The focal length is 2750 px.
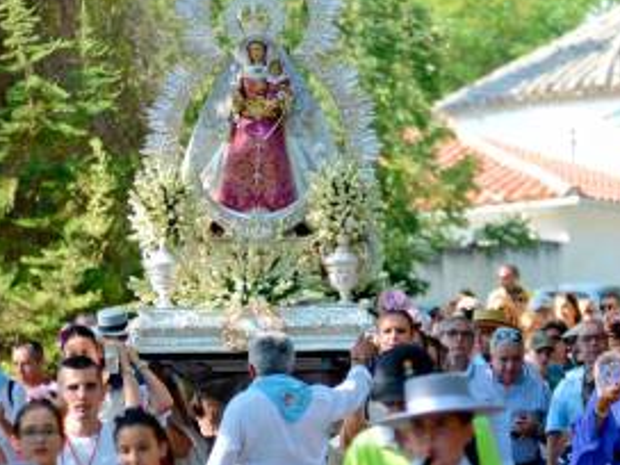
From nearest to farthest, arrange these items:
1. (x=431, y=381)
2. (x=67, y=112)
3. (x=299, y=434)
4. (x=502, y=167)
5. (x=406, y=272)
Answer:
(x=431, y=381) → (x=299, y=434) → (x=67, y=112) → (x=406, y=272) → (x=502, y=167)

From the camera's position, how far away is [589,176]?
208 ft

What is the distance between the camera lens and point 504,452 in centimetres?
1488

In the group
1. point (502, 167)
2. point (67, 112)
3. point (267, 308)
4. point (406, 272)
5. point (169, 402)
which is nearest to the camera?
point (169, 402)

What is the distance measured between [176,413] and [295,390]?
2700mm

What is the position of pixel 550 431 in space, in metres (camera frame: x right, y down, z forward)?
(1.32, 1.10, 15.19)

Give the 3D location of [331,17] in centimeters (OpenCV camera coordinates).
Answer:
(18, -183, 2344)

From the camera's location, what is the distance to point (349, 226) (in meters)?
22.3

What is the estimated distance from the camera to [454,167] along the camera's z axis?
43.3m

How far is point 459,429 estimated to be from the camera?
902cm

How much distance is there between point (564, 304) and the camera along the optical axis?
20.1 metres

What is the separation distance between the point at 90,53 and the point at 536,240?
2208 cm

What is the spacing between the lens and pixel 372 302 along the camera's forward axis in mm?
22342

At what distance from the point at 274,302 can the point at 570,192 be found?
36.3 m

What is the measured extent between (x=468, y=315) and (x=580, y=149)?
5044cm

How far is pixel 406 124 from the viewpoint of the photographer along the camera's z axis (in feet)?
132

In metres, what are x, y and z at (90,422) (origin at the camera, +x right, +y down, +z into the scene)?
(-0.98, 0.85, 12.28)

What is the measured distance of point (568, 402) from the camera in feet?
49.5

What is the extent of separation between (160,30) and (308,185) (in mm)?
8032

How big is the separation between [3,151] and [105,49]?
5.33 feet

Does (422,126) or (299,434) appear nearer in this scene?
(299,434)

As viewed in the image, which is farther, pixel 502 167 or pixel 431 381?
pixel 502 167

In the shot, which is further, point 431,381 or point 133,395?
point 133,395
